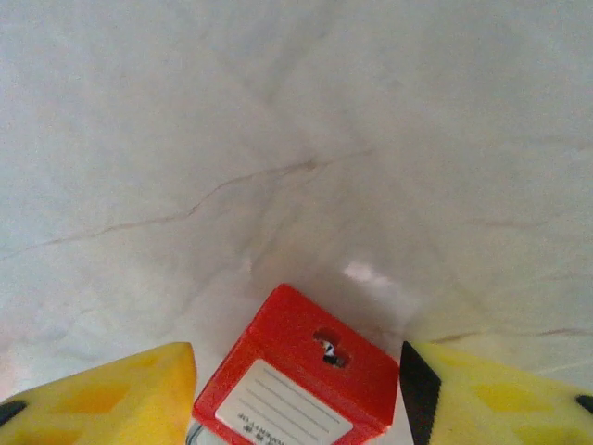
how far is the spot at pixel 586,321 from the spot at pixel 136,298 in real life
(in cm) Round it. Number only. 12
Please report the distance between the lens and the spot at pixel 434,394. (in cm) Round it. Number only. 7
The spot at pixel 279,19 is how far from the camera in cm? Round it. Number only. 7
Guess how far the spot at pixel 334,34 is from the lens. (in cm) Round it. Number only. 7
Please tell me the depth of the spot at pixel 383,184 as seen from the camera. (in cm) Round it. Number only. 8
